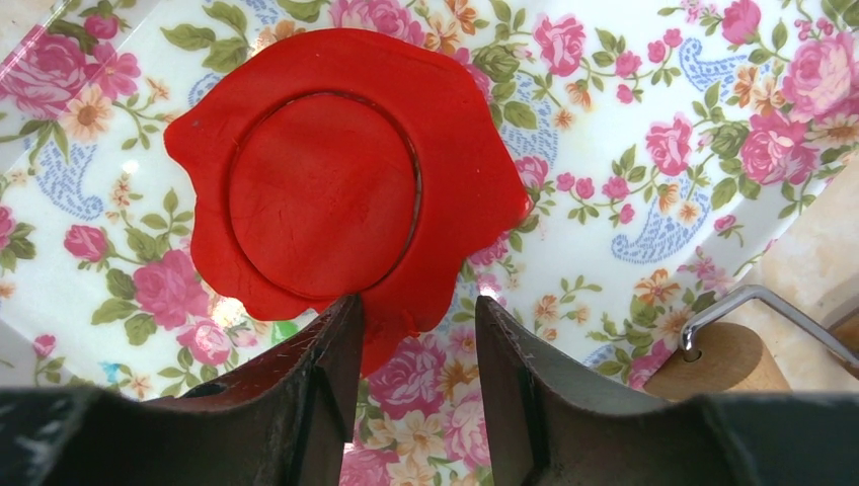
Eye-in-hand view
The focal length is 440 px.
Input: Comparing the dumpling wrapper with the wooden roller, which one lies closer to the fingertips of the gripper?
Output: dumpling wrapper
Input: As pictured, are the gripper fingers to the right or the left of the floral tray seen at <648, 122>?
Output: left
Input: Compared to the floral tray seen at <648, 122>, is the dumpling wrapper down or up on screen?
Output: down
